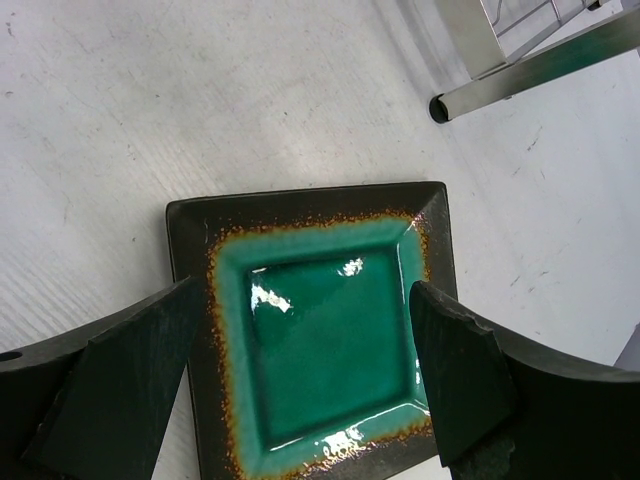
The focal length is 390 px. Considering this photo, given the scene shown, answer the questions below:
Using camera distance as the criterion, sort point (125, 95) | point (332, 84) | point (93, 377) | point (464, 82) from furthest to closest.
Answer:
point (464, 82) → point (332, 84) → point (125, 95) → point (93, 377)

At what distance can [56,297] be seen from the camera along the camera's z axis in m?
0.210

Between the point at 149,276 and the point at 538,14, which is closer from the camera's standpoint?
the point at 149,276

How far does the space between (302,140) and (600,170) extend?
0.362 metres

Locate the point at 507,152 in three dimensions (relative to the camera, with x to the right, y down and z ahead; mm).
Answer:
(175, -88, 364)

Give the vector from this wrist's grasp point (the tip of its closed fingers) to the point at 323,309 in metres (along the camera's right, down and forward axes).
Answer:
(0.009, 0.027, 0.120)

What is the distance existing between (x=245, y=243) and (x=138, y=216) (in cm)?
6.4

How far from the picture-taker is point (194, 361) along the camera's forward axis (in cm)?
21.8

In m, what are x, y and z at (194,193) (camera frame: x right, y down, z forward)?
(-0.078, -0.032, 0.242)

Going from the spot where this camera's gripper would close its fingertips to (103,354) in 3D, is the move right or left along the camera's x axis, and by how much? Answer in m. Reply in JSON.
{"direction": "left", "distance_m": 0.040}

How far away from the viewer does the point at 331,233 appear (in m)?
0.266

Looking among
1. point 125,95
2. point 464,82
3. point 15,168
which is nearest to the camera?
point 15,168

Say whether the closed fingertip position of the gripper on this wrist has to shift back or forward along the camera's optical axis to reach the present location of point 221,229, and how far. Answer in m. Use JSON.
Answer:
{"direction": "forward", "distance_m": 0.080}

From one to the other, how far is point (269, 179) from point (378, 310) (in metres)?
0.123

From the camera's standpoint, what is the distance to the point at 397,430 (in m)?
0.289

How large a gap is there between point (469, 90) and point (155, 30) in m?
0.217

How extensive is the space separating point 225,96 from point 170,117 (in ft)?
0.123

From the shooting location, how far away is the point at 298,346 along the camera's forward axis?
0.858 ft

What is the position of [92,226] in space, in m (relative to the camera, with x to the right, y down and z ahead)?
(-0.127, -0.011, 0.217)

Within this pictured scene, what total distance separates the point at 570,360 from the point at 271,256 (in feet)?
0.630

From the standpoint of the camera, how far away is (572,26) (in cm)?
40.6

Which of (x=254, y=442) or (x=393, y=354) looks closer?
(x=254, y=442)

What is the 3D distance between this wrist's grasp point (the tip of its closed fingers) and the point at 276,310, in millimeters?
110

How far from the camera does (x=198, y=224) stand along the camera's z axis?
22.2 cm

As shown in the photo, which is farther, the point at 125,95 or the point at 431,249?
the point at 431,249

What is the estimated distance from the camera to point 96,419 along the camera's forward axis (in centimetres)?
8.2

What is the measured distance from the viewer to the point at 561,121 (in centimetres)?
40.0
